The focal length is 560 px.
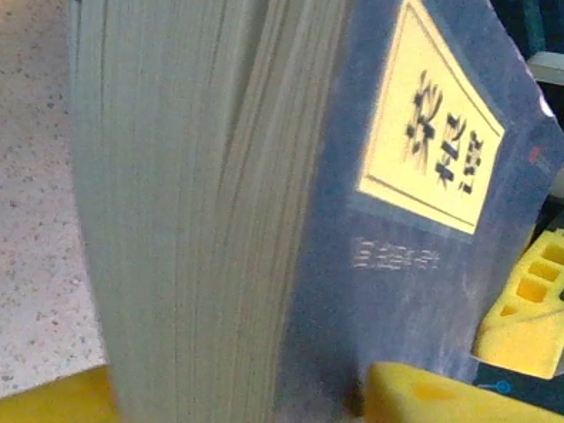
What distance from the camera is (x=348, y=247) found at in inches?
3.30

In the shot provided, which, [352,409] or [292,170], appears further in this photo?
[352,409]

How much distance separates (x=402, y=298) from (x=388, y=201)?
29mm

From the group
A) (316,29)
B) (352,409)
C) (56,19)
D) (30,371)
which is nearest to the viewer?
(316,29)

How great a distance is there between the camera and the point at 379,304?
10.3cm

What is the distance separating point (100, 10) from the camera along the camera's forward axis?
2.72 inches

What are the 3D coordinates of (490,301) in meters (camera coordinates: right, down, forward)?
(0.075, 0.032, 0.206)

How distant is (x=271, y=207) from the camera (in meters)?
0.069

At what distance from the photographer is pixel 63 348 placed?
305 millimetres

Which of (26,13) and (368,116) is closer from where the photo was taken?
(368,116)

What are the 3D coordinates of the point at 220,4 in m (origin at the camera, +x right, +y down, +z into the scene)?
(-0.007, -0.025, 0.065)

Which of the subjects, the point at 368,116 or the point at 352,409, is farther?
the point at 352,409

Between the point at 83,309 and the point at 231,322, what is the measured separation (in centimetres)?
27.5

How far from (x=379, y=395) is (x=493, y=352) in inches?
5.72

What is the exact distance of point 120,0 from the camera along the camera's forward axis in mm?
68

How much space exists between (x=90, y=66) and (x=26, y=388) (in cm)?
26.2

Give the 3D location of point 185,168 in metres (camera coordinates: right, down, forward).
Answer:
(-0.012, -0.005, 0.069)

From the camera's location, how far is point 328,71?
0.066 meters

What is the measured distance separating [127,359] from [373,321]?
4.6cm

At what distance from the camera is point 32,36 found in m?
0.306

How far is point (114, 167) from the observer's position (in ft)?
0.237

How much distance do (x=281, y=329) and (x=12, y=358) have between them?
25.3cm

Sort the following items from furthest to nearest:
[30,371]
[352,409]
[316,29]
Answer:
[30,371], [352,409], [316,29]
